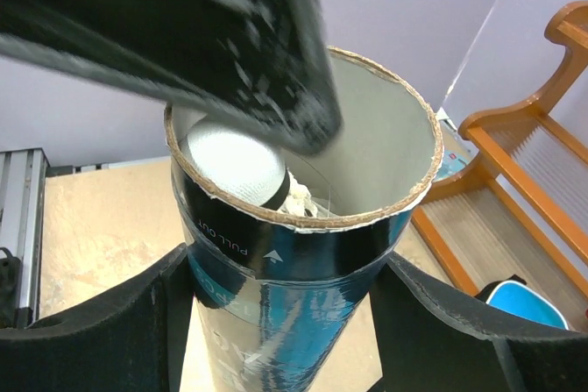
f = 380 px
- fingertip-to-packed shuttlecock at pixel x=236, y=161 distance: 65 mm.
